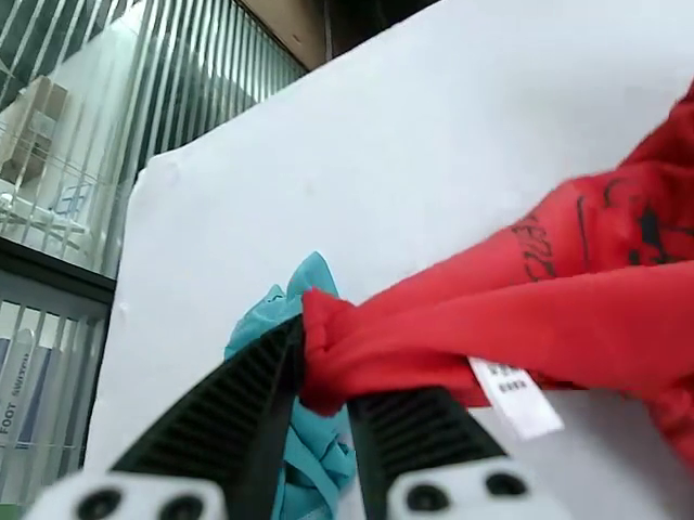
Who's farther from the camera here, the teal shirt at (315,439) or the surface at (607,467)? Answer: The teal shirt at (315,439)
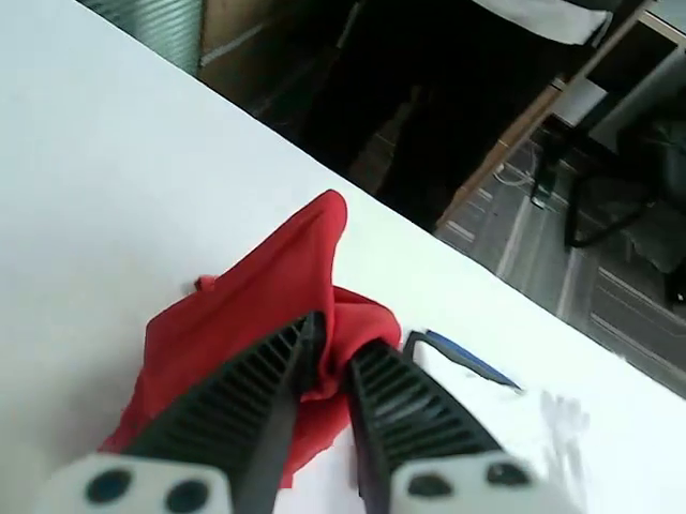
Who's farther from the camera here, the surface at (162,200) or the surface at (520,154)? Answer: The surface at (520,154)
